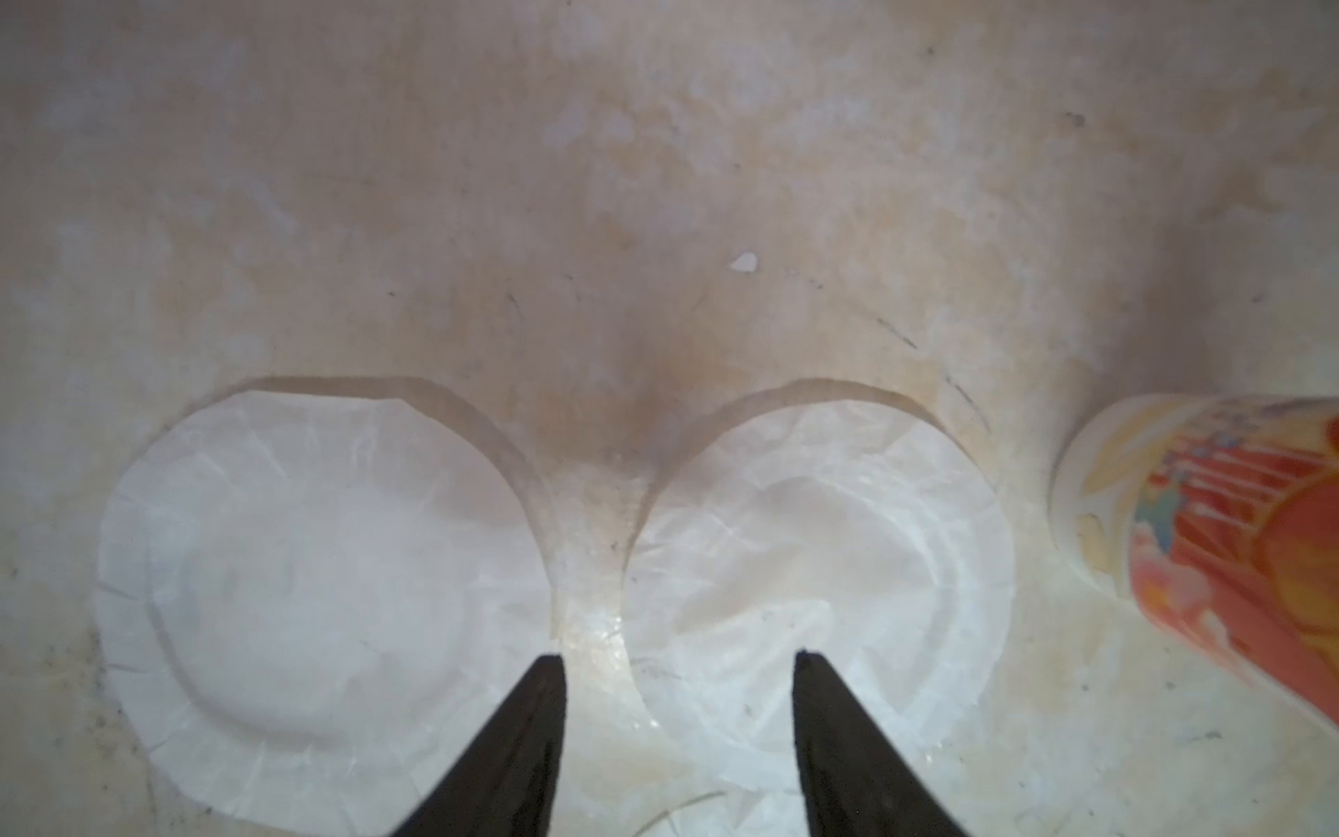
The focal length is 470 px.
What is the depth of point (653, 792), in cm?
14.7
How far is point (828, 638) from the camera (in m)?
0.145
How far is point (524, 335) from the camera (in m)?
0.129
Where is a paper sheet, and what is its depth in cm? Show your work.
Position in the image: (323, 597)
Opposite edges: (160, 768), (451, 431)
Size in pixels = √((451 − 160)² + (768 − 431)²) = 445 px
Actual size ≈ 12.6 cm
Depth = focal length × actual size ÷ size in pixels = 470 × 12.6 ÷ 445 = 13.3 cm
